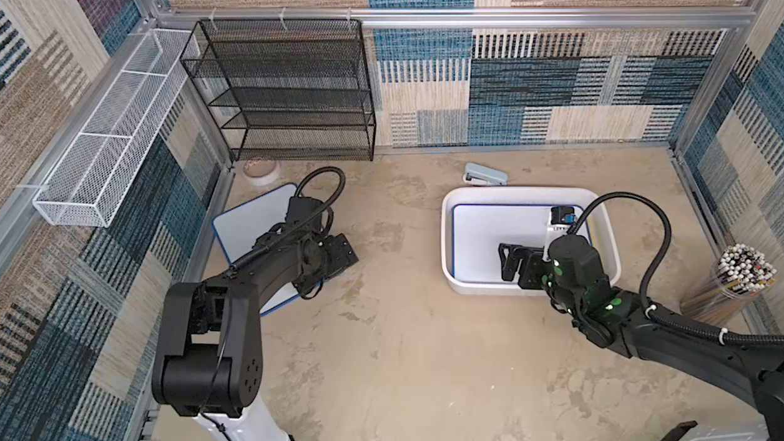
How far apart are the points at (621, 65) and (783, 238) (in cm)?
49.0
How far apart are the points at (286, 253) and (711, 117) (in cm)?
102.8
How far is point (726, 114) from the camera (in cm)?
108.5
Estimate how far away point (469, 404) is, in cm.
84.3
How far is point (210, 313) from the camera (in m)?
0.526
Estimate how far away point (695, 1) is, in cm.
97.0
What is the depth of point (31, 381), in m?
0.669
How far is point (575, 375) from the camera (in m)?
0.871
